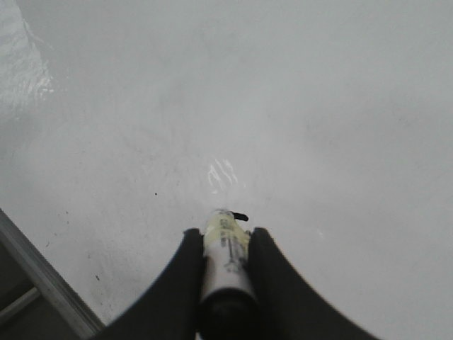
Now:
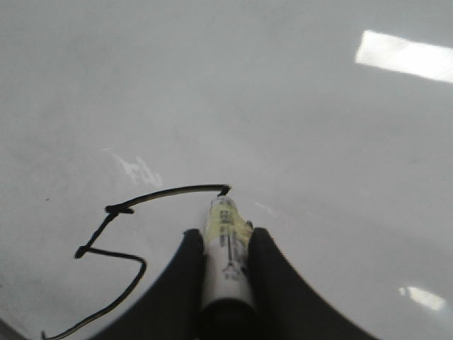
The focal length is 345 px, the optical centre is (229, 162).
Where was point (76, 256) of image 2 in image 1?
hidden
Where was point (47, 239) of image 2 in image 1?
[151, 235]
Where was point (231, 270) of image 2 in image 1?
moved
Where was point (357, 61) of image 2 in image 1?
out of view
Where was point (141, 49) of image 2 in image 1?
[275, 38]
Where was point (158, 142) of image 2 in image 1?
[285, 144]
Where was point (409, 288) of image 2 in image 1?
out of view
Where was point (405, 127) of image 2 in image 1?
out of view
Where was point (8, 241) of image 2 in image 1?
[111, 231]
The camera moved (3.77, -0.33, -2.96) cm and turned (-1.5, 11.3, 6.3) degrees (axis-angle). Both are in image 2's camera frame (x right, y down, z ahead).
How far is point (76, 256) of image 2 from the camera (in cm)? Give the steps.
Same point in image 1: hidden, so can't triangulate
Depth ~ 23.6 cm
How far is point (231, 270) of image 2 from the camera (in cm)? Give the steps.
Same point in image 1: it moved, so can't triangulate
Depth ~ 9.3 cm
